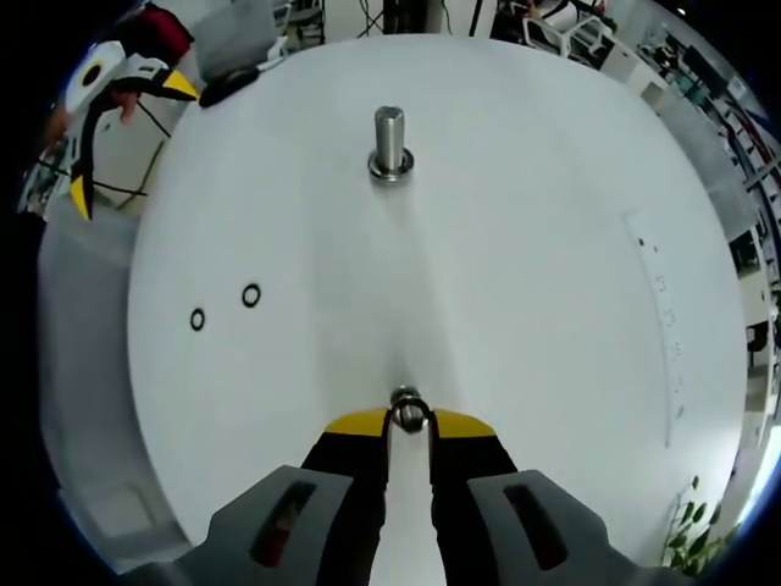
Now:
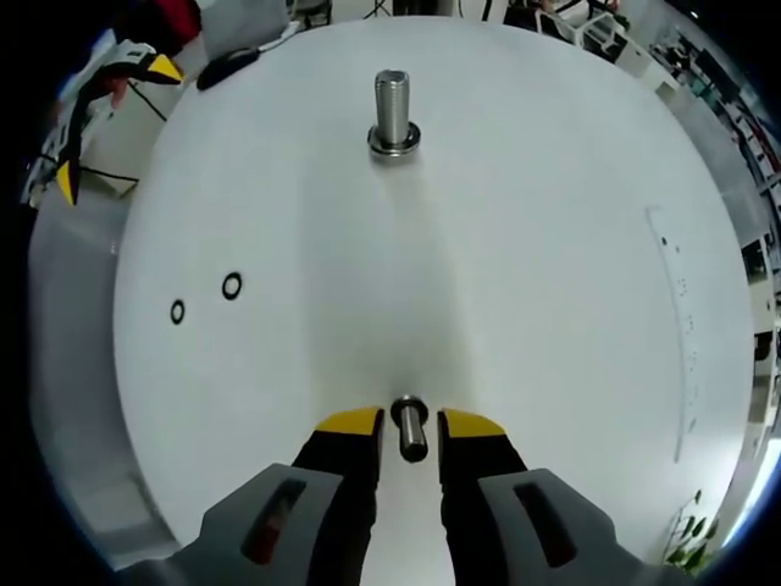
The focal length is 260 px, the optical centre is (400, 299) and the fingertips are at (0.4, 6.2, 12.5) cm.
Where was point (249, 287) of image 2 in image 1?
[264, 297]
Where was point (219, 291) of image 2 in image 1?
[239, 300]
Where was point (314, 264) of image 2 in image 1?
[322, 275]
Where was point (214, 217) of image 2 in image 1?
[226, 234]
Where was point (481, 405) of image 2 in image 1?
[468, 404]
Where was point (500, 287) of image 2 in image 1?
[483, 292]
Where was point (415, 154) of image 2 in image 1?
[409, 177]
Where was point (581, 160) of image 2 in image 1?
[559, 170]
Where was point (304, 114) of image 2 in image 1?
[307, 137]
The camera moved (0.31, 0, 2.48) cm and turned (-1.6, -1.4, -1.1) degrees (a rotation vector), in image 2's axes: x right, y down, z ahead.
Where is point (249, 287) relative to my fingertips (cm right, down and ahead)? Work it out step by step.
Same point in image 1: (264, 297)
Lens distortion: too large to triangulate
Estimated depth ≈ 14.7 cm
Right of the camera ≈ -9.7 cm
Down from the camera ≈ -0.7 cm
From the fingertips = (right, down, depth) − fingertips = (-9.7, -0.7, 14.7) − (0.4, 6.2, 12.5) = (-10.1, -6.9, 2.2) cm
Would the fingertips close on that exact spot? no
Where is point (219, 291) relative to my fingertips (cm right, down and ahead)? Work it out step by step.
Same point in image 1: (239, 300)
Lens distortion: too large to triangulate
Estimated depth ≈ 14.6 cm
Right of the camera ≈ -12.3 cm
Down from the camera ≈ -0.5 cm
From the fingertips = (right, down, depth) − fingertips = (-12.3, -0.5, 14.6) − (0.4, 6.2, 12.5) = (-12.7, -6.7, 2.1) cm
Would the fingertips close on that exact spot? no
